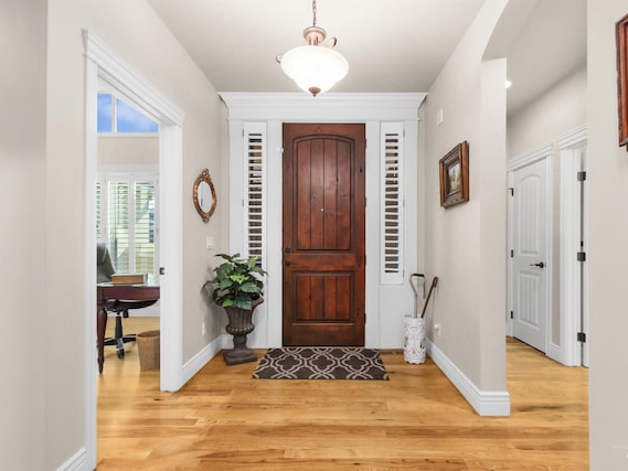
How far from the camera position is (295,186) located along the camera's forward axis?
13.1 ft

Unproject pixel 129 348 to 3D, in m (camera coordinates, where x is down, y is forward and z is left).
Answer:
(1.23, 3.95, 2.02)

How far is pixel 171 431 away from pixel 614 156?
2582mm

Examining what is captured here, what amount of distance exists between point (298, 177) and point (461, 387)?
254cm

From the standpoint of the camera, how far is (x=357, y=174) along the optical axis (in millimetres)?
3989

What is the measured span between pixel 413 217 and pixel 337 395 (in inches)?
82.0

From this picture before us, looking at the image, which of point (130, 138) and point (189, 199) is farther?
point (130, 138)

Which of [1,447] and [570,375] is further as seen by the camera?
[570,375]

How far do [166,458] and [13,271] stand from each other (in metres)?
1.23

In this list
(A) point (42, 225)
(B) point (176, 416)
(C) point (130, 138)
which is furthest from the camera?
(C) point (130, 138)

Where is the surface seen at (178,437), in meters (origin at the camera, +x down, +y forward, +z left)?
(1.21, 2.16, 0.81)

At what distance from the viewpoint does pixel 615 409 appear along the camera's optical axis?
1.20 m

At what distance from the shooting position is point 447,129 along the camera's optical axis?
10.5 ft

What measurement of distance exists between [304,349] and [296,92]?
9.03ft

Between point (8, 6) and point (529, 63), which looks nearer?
point (8, 6)

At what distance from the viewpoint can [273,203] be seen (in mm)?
3972

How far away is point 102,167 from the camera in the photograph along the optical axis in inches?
213

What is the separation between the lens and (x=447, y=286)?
126 inches

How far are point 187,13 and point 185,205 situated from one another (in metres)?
1.40

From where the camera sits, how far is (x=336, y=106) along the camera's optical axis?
3.96 m

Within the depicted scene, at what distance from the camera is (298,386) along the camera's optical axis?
292cm

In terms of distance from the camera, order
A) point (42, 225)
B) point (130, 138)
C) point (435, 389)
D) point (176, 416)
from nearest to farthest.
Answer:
point (42, 225)
point (176, 416)
point (435, 389)
point (130, 138)

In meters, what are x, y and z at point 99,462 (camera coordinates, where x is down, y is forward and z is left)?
(1.21, 1.92, 1.14)
